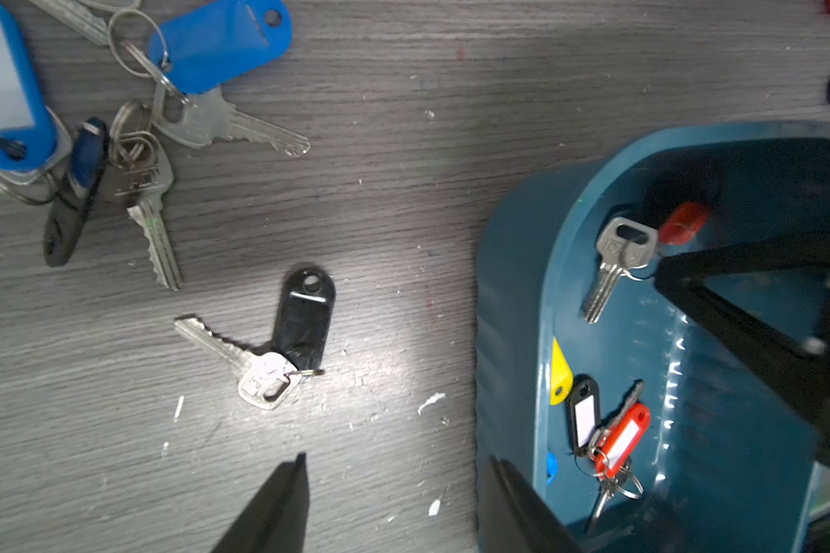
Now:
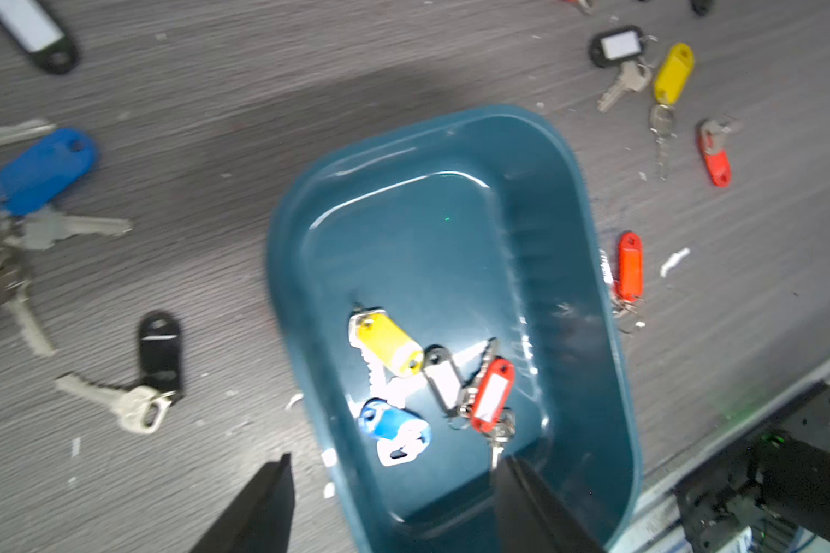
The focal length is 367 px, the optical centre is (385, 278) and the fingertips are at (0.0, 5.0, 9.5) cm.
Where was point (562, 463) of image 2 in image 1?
[670, 526]
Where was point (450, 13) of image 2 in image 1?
out of view
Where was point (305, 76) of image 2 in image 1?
[550, 14]
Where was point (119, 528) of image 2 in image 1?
[206, 510]
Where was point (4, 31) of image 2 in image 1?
out of view
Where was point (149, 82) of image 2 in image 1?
out of view
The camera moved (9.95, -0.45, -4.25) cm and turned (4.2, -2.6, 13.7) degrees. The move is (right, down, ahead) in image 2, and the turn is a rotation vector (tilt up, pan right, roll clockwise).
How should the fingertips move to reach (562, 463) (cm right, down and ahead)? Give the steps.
Match in image 1: (670, 526)
Lens distortion: small
Without the rotation = (670, 526) rotated by (-4.2, 2.6, -13.7) degrees = (772, 493)
Parallax in x = 772 − 562 = 210 px
Pixels from centre = 772 − 385 = 387 px
Depth = (focal length × move right − pixels from centre × move ahead) / parallax = (367 × 9.95 − 387 × (-4.25)) / 210 = (3651.65 − (-1644.75)) / 210 = 5296.4 / 210 = 25.2 cm
Right of the camera ≈ 12.1 cm
Down from the camera ≈ 11.9 cm
From the fingertips = (right, down, depth) − fingertips = (12.1, 11.9, 25.2) − (0.0, 5.0, 9.5) = (12.1, 6.9, 15.7) cm
Between the fingers? no
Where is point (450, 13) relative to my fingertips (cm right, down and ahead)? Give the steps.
Match in image 1: out of view, so can't triangulate
Depth by eye ≈ 23.0 cm
Right of the camera ≈ 4.1 cm
Down from the camera ≈ -15.6 cm
From the fingertips = (right, down, depth) − fingertips = (4.1, -15.6, 23.0) − (0.0, 5.0, 9.5) = (4.1, -20.6, 13.5) cm
Between the fingers? no
